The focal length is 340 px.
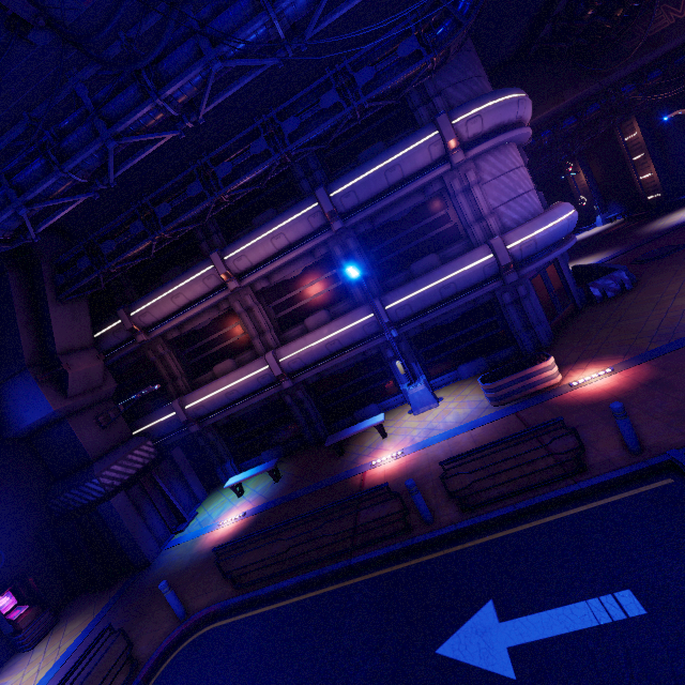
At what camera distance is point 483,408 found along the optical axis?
11.3m

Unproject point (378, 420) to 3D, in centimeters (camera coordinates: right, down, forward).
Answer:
(133, 287, 1268)

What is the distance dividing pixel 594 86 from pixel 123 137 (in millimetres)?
23662

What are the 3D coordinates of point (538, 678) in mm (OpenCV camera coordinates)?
(2531, 4324, 4414)

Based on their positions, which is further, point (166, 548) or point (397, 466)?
point (166, 548)

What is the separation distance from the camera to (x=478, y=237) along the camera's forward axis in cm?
1298

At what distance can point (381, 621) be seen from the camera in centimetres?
620

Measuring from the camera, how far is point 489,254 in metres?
12.4

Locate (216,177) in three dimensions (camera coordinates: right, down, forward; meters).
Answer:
(-4.09, -5.38, 11.14)

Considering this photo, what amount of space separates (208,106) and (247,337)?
32.7 ft

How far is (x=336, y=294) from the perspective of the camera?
14.8 m

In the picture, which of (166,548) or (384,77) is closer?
(384,77)

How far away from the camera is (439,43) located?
955 cm

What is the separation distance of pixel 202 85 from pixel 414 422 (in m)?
11.4

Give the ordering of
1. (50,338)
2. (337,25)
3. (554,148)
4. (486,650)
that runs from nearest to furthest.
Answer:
(486,650), (337,25), (50,338), (554,148)

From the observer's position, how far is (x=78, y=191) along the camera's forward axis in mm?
11727

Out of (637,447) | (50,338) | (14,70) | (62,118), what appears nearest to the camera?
(637,447)

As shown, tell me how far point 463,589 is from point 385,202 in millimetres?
11818

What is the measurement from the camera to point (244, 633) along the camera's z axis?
751 centimetres

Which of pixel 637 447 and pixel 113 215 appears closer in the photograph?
pixel 637 447

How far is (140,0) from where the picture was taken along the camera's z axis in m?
5.40

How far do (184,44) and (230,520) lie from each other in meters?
13.5

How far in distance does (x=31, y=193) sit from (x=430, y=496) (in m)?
11.0
